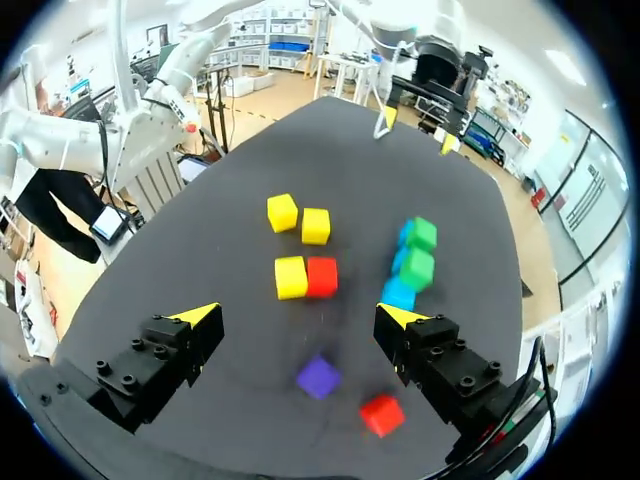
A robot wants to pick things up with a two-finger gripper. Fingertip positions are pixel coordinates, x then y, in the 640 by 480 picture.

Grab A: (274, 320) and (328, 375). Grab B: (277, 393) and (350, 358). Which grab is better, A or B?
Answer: B

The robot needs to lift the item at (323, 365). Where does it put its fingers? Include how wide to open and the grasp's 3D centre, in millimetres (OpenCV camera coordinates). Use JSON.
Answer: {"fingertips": [[295, 359], [335, 393]], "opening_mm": 53, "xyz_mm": [8, 137, 166]}

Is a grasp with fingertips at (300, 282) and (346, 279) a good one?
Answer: No

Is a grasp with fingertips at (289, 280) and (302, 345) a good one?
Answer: No

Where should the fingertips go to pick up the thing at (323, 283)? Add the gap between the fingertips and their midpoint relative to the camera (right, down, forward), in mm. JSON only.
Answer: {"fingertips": [[299, 252], [313, 312]], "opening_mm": 72, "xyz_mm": [-1, 52, 227]}

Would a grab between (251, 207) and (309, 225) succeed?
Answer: No

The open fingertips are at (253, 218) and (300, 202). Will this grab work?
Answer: Yes

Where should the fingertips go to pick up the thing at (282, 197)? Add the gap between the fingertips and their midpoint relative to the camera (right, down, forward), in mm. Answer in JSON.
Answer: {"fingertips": [[259, 228], [302, 206]], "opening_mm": 68, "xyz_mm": [-32, -21, 275]}

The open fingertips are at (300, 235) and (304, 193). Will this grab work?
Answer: No

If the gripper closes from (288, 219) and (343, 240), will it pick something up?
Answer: No

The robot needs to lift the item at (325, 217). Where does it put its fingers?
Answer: [[285, 245], [336, 216]]

